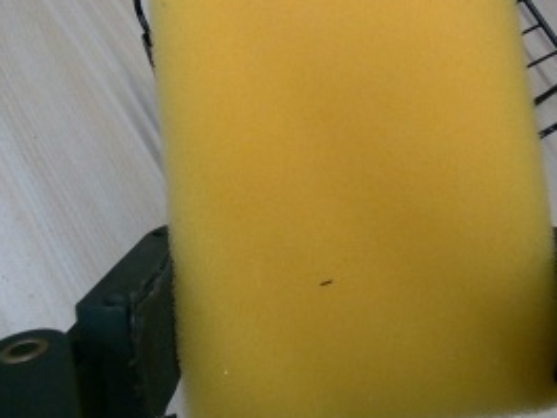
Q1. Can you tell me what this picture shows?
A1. A close-up of a yellow foam block, seemingly a sponge, near dark gripper parts, with a black wire rack and a pale wood-grain surface behind it.

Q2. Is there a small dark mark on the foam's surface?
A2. Yes, there is a small dark mark on it.

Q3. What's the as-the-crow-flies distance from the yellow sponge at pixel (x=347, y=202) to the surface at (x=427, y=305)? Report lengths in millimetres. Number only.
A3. 23

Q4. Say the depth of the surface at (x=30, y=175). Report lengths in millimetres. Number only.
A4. 225

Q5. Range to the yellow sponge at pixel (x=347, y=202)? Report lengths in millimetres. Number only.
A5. 80

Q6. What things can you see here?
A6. Yellow sponge, dark gripper parts, black wire rack, pale wood-grain surface

